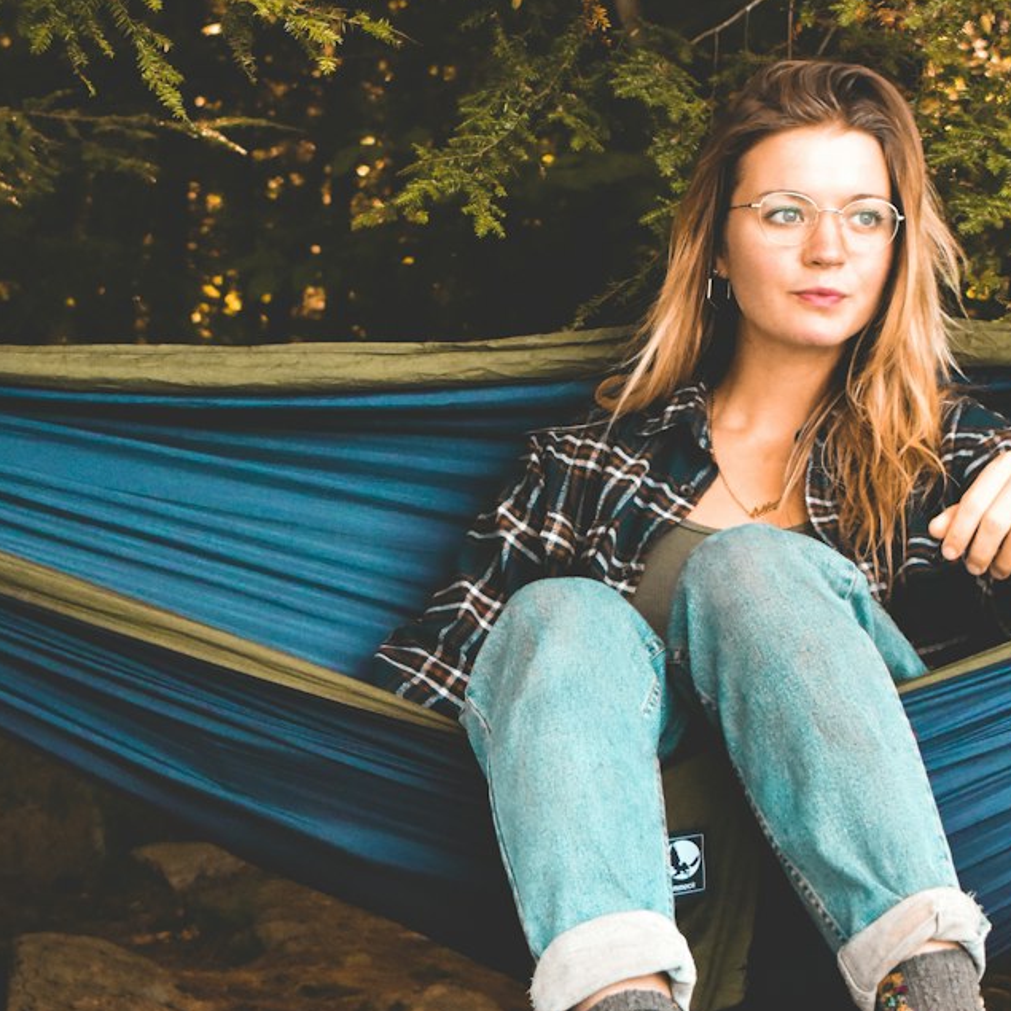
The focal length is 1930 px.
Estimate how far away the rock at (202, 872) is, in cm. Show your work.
Endpoints: (142, 868), (256, 868)
Actual size ≈ 21.3 cm
Size in pixels = 256 − 142 = 114 px
Distance = focal length × actual size ÷ size in pixels = 1930 × 21.3 ÷ 114 = 360.6 cm
